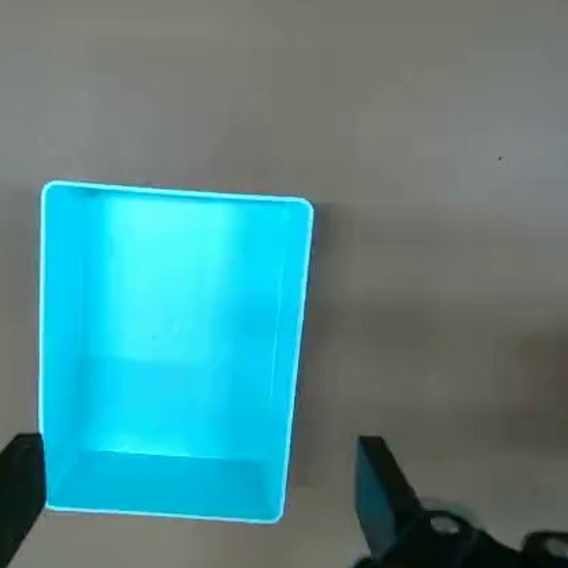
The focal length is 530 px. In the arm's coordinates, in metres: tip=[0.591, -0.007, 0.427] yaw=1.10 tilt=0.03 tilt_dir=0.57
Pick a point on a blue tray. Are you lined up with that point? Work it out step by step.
Blue tray: pixel (172, 289)
Spot straight below the gripper: (219, 263)
Offset right in the image ≈ -0.053 m
Offset up in the image ≈ -0.028 m
Image right, in the arm's axes = (cos(yaw), sin(yaw)) = (cos(1.10), sin(1.10)) = (0.454, 0.891)
Image up, in the arm's axes = (-sin(yaw), cos(yaw)) = (-0.891, 0.454)
Move = offset right * image right + offset up * image up = -0.053 * (0.454, 0.891) + (-0.028) * (-0.891, 0.454) = (0.001, -0.060) m
New position = tip + move = (0.591, -0.007) + (0.001, -0.060) = (0.592, -0.067) m
Distance to move = sqrt(0.001^2 + (-0.060)^2) = 0.060 m
Lined up (within 0.02 m)? 0.060 >= 0.02, so no
